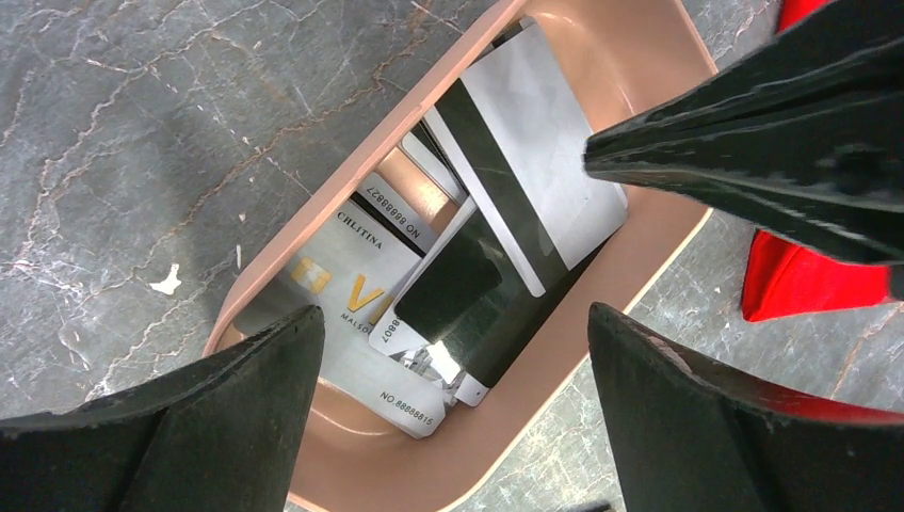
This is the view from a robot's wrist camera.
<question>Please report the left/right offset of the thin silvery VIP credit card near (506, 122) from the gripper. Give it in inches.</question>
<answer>0.8in right</answer>
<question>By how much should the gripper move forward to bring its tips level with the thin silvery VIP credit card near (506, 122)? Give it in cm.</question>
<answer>approximately 6.1cm</answer>
